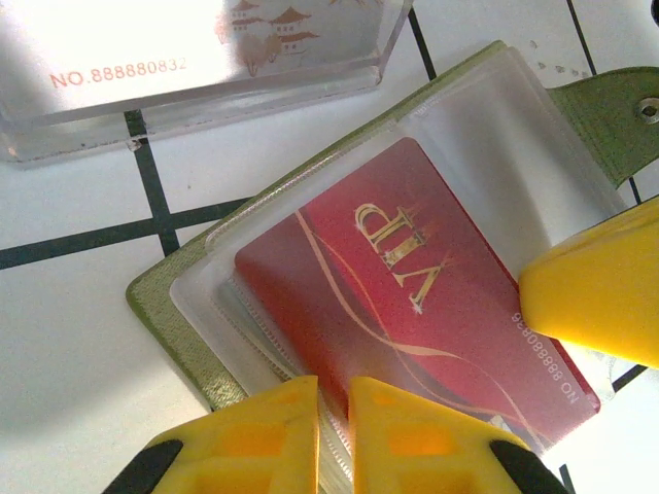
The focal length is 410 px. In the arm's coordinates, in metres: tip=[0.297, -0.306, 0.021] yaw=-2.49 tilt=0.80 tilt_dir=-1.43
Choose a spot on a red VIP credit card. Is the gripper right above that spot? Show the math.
Red VIP credit card: at (381, 282)
Where the gripper would land: (330, 396)
Error right in the picture ~ 0.012 m
Error up in the picture ~ 0.027 m
Picture right, in the arm's axes = (cos(yaw), sin(yaw)) = (cos(-2.49), sin(-2.49)) = (-0.795, -0.606)
Picture up, in the arm's axes = (-sin(yaw), cos(yaw)) = (0.606, -0.795)
Move = error right * picture right + error up * picture up = 0.012 * (-0.795, -0.606) + 0.027 * (0.606, -0.795) = (0.007, -0.029) m
Goal = tip + move = (0.297, -0.306) + (0.007, -0.029) = (0.304, -0.335) m
Length of the move = sqrt(0.007**2 + (-0.029)**2) = 0.030 m
Lined up (within 0.02 m)? 0.030 >= 0.02, so no
